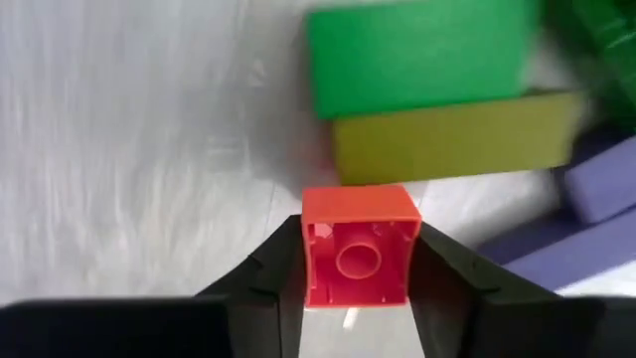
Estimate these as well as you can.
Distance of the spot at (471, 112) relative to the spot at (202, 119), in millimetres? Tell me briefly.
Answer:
From the spot at (202, 119) to the spot at (471, 112) it is 85 mm.
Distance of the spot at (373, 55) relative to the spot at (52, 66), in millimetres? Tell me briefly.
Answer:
From the spot at (52, 66) to the spot at (373, 55) it is 100 mm.
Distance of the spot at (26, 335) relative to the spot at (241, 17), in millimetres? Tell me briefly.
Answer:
From the spot at (241, 17) to the spot at (26, 335) it is 91 mm.
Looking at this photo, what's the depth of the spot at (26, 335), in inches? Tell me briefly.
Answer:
The spot at (26, 335) sits 1.4 in from the camera.
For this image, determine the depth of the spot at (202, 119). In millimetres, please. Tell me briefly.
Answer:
The range from the camera to the spot at (202, 119) is 109 mm.
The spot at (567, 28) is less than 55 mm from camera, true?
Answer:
no
